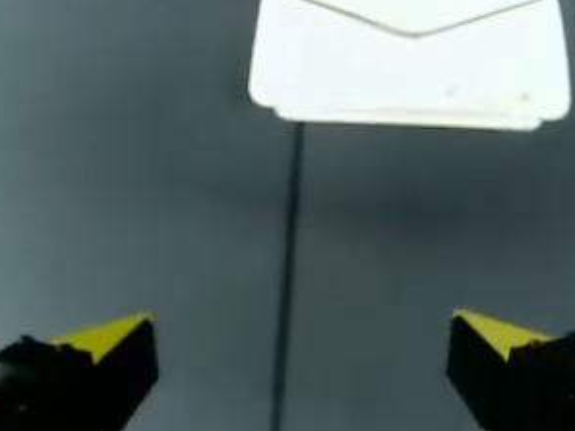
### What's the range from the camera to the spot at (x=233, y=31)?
304 millimetres.

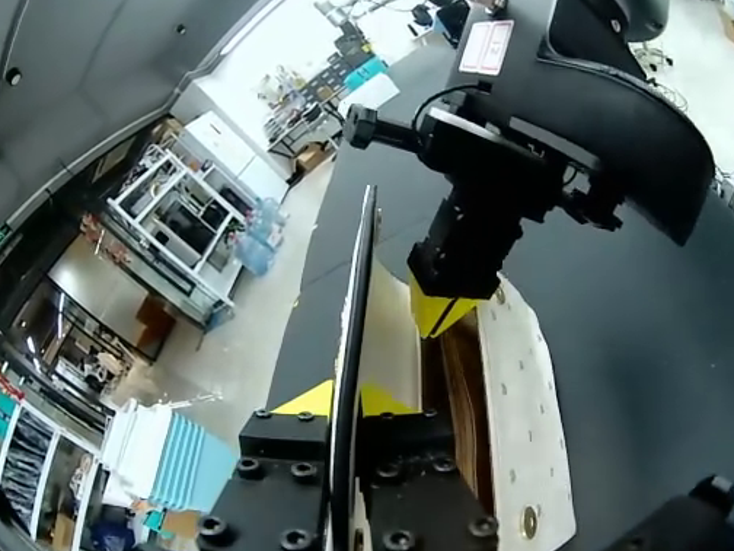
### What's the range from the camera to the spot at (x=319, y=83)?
4231 millimetres.

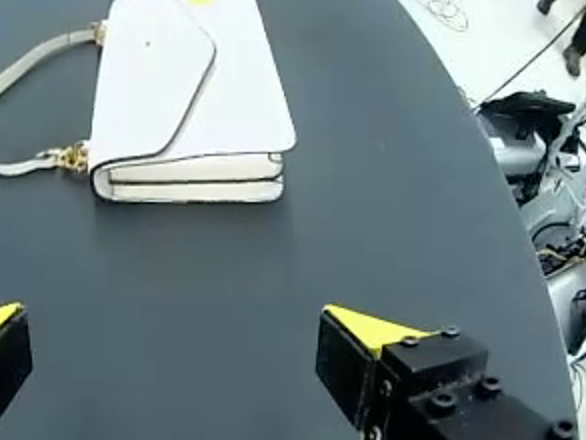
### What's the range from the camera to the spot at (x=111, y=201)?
281 millimetres.

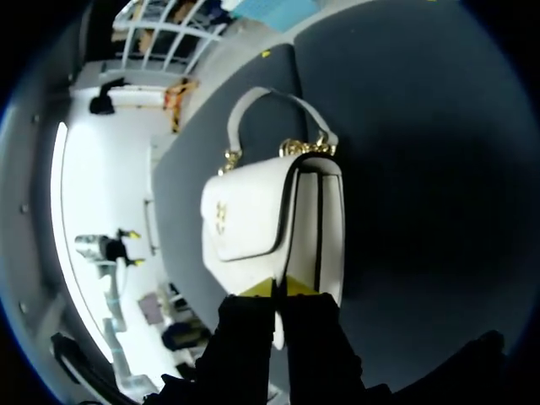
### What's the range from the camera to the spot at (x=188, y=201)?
446 millimetres.

